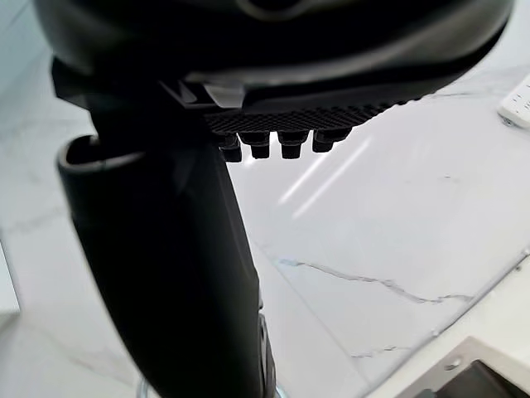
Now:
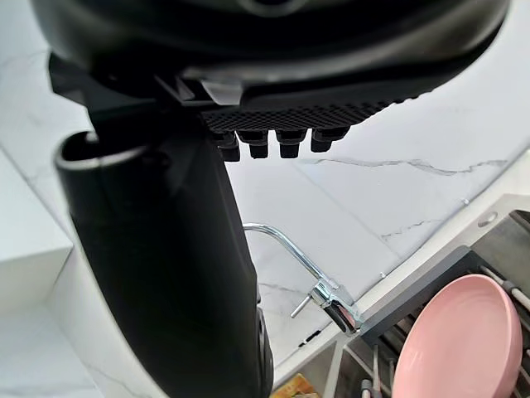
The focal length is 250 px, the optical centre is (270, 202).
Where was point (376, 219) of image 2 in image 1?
[347, 336]
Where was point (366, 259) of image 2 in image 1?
[334, 382]
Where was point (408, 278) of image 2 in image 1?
out of view
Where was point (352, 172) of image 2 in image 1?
[328, 280]
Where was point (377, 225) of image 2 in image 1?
[348, 343]
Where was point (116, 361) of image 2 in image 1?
out of view
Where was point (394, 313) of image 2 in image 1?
out of view
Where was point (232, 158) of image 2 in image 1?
on the gripper
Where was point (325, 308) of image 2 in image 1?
out of view
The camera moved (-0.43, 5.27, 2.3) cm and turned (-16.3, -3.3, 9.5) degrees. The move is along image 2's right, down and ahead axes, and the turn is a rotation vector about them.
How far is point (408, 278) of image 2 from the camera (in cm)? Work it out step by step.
Same point in image 1: out of view, so can't triangulate
Depth ≈ 44.1 cm
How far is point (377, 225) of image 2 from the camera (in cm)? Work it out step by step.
Same point in image 1: (348, 343)
Lens distortion: small
Corrected for the turn = (348, 343) rotated by (16.3, 3.3, -9.5) degrees = (370, 248)
Disparity in y = 248 - 225 = 23 px
Pixels from centre = 248 - 202 = 46 px
Depth = (focal length * move down - pixels from centre * move ahead) / disparity = (250 * 5.27 - 46 * 2.3) / 23 = (1317.5 - 105.8) / 23 = 1211.7 / 23 = 52.7 cm
